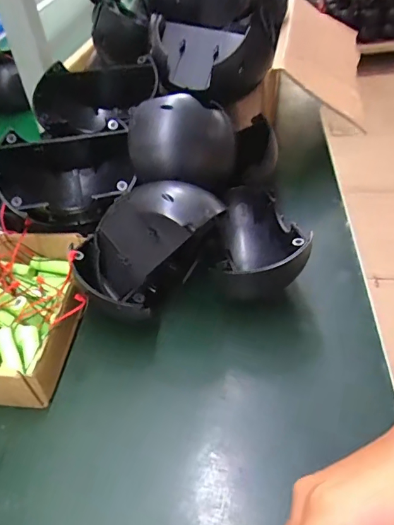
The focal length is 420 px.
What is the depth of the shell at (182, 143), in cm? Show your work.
Edges: (127, 143), (236, 143)
Real size ≈ 10.3 cm
Size in the image = 236 - 127 = 109 px
Distance = focal length · real size / size in the image = 420 · 10.3 / 109 = 39.7 cm
